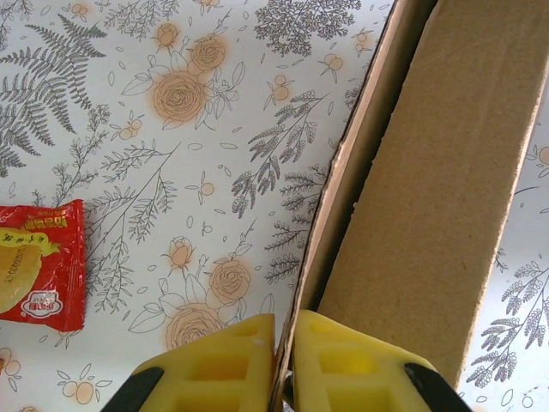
To get the box at (431, 199) over to the red snack packet, would it have to move closer to the camera or farther from the camera?
farther
If the red snack packet stays put, which way does the box at (431, 199) go to reach it, right or left?
left
Against the box at (431, 199), is the red snack packet down or up in the picture?
down
